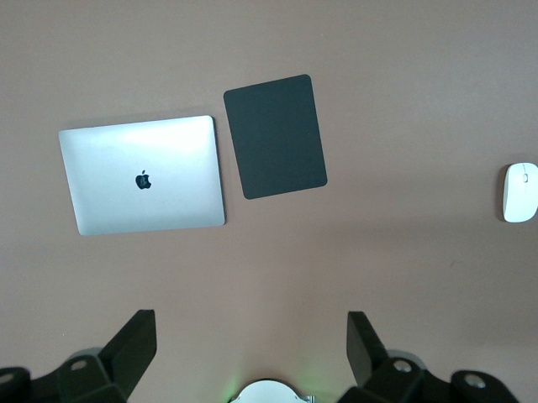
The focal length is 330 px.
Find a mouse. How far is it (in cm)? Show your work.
Pixel: (520, 191)
Edges: (519, 163), (519, 222)
Size in pixels = 222 - 163 = 59 px
Physical size ≈ 11.2 cm
Distance = focal length · physical size / size in pixels = 330 · 11.2 / 59 = 62.6 cm
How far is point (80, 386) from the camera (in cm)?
9.3
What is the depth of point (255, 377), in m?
0.717
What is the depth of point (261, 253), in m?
0.660
